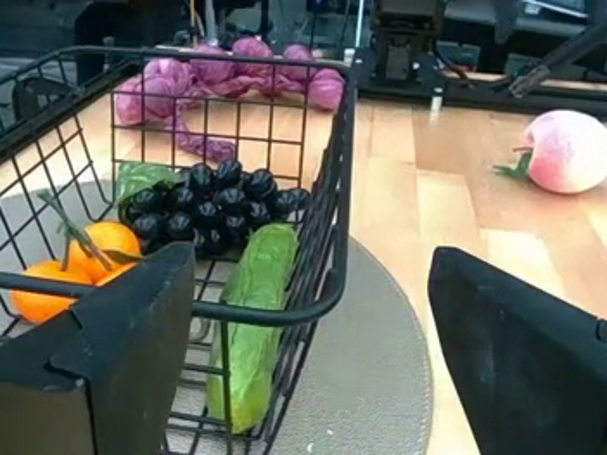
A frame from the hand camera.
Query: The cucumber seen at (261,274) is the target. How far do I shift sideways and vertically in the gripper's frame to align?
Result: It's 1.2 cm to the left and 11.8 cm down.
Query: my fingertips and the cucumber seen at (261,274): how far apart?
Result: 23.2 cm from the fingertips.
